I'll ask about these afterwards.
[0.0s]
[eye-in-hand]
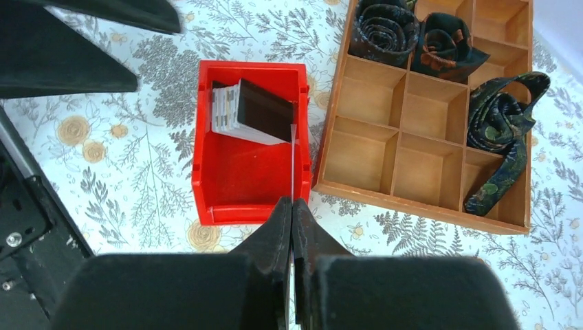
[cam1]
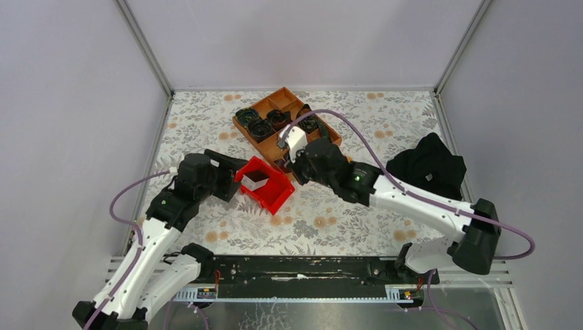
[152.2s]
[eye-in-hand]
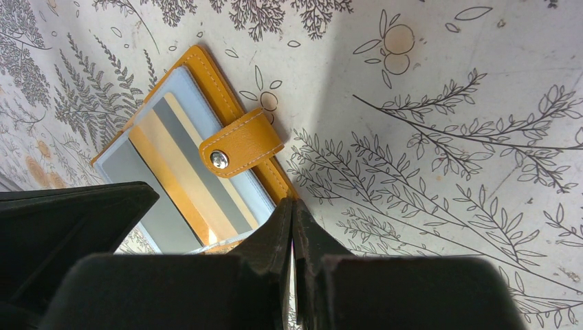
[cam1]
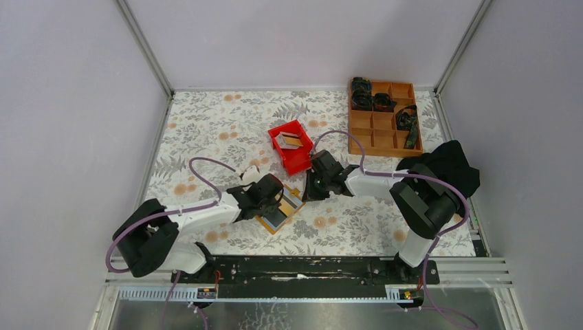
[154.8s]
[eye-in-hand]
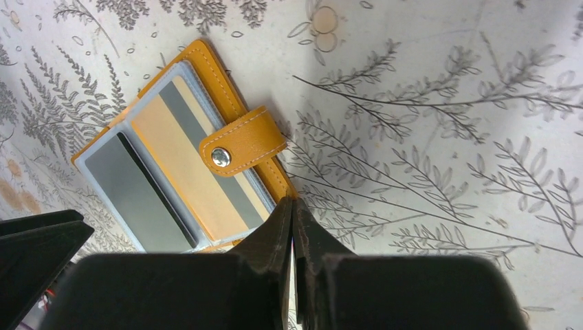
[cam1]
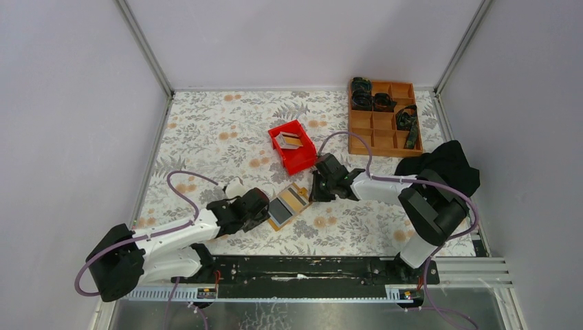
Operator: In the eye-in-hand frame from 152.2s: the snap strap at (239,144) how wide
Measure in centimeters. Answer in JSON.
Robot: {"result_cm": 2.1}
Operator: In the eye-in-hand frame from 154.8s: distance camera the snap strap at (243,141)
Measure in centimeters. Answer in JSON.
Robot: {"result_cm": 12.9}
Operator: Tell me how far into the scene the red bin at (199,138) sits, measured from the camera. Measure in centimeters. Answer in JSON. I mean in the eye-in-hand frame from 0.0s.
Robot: {"result_cm": 30.7}
